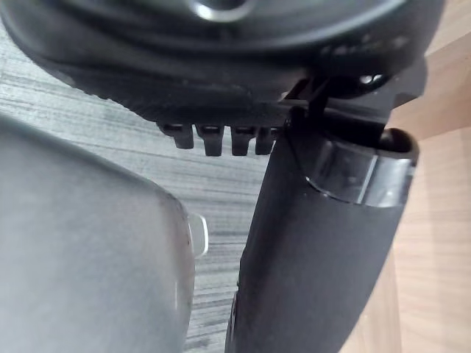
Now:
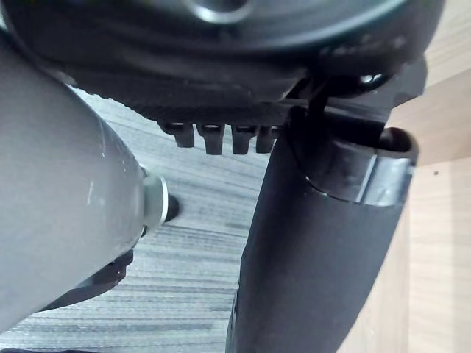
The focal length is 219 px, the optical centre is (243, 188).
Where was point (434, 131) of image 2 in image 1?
[404, 115]
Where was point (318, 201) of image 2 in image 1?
on the gripper
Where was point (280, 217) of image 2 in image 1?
on the gripper
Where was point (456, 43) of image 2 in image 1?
hidden
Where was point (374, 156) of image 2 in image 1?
on the gripper
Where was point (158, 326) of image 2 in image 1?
out of view
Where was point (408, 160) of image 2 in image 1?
on the gripper
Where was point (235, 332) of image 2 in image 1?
on the gripper
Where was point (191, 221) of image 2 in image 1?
hidden
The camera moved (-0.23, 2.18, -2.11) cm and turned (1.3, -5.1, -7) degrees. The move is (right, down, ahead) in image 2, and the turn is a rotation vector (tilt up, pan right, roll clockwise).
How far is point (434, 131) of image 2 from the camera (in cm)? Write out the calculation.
Same point in image 1: (404, 115)
Lens distortion: small
With the camera's turn undone = (404, 115) rotated by (-1.3, 5.1, 7) degrees = (443, 138)
Shift in x = 443 − 434 = 9 px, too small to triangulate
Depth by eye ≈ 48.2 cm
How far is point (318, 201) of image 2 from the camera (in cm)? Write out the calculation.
Same point in image 1: it moves with the camera, so can't triangulate
Depth by eye ≈ 4.2 cm
